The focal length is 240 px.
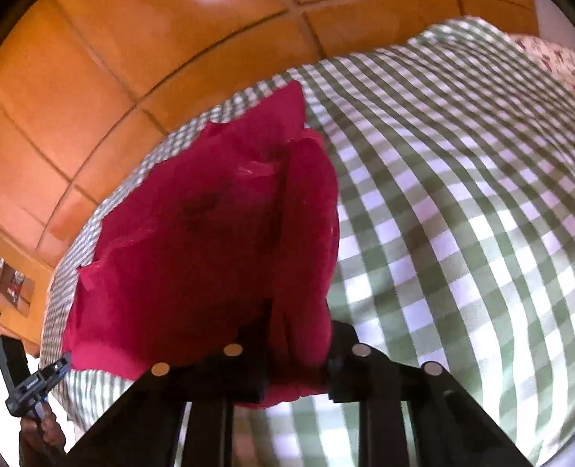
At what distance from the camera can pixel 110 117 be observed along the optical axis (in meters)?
0.413

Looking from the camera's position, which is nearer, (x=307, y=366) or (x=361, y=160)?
(x=307, y=366)

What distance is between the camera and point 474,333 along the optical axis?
77 millimetres

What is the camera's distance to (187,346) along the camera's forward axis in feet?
0.432

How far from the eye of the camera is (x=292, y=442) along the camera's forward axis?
9.4 centimetres

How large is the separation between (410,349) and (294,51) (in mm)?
499

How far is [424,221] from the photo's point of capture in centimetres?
12.5

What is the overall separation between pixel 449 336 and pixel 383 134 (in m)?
0.170

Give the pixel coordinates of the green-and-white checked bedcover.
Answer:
[468, 228]

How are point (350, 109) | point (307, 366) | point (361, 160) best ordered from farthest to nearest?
point (350, 109) > point (361, 160) > point (307, 366)

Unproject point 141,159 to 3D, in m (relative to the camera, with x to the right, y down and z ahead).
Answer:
(-0.386, -0.199, 0.524)

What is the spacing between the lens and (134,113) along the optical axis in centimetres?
42.5

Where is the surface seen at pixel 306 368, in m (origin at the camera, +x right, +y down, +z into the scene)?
(0.007, 0.051, 0.080)

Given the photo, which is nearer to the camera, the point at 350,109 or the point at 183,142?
the point at 350,109

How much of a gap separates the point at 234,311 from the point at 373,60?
39.7 centimetres

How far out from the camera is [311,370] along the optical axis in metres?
0.079

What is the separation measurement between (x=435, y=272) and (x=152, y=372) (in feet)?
0.441

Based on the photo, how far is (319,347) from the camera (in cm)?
8.1
